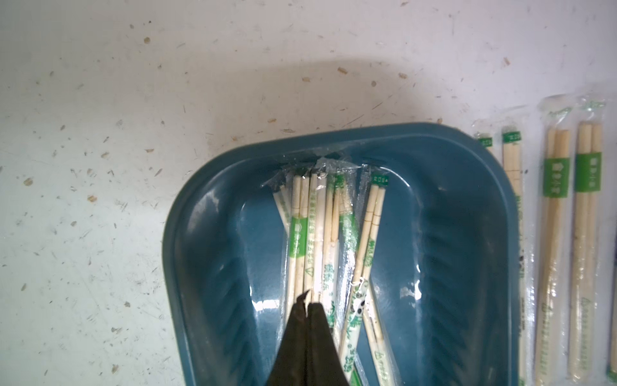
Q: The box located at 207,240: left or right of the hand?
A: left
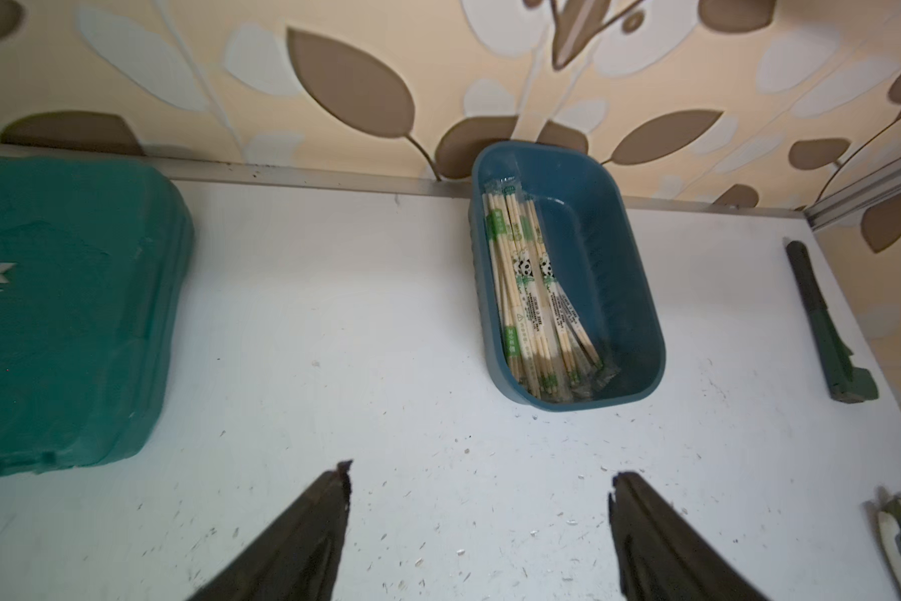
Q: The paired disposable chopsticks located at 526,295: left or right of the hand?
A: right
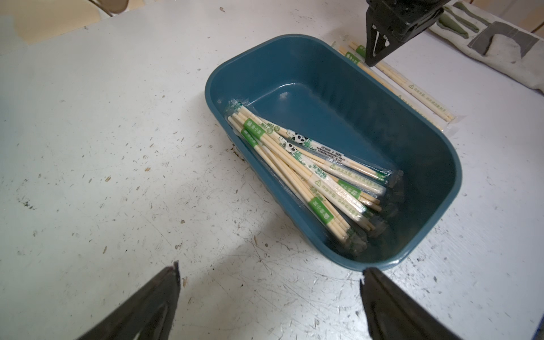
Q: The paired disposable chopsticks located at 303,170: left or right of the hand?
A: right
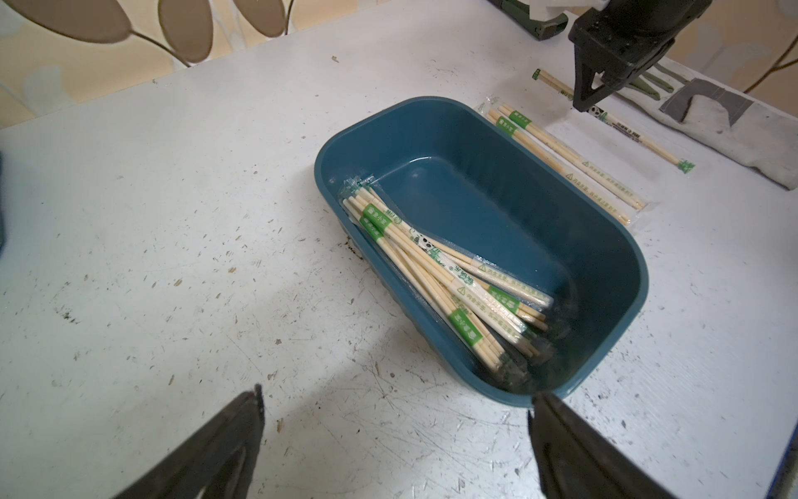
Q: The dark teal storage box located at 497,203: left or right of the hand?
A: right
